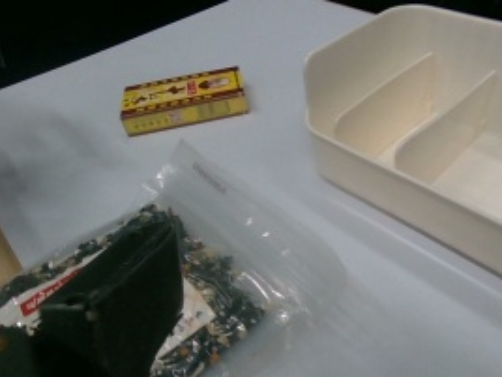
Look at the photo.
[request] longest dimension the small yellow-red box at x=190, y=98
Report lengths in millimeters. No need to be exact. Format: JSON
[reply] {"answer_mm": 119}
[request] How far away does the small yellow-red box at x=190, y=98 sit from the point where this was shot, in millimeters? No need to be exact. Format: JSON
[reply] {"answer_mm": 393}
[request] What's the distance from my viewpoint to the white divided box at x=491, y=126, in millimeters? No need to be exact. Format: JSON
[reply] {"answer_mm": 331}
